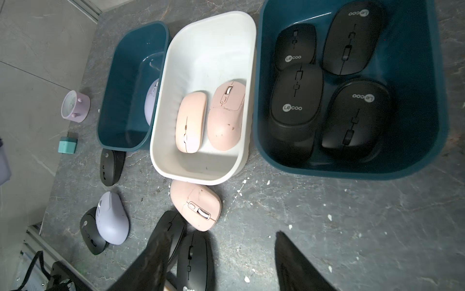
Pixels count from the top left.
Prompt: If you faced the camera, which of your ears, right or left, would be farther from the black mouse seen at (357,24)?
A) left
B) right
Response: B

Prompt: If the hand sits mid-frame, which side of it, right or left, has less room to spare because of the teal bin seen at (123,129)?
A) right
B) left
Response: B

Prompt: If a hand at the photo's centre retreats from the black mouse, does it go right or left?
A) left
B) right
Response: A

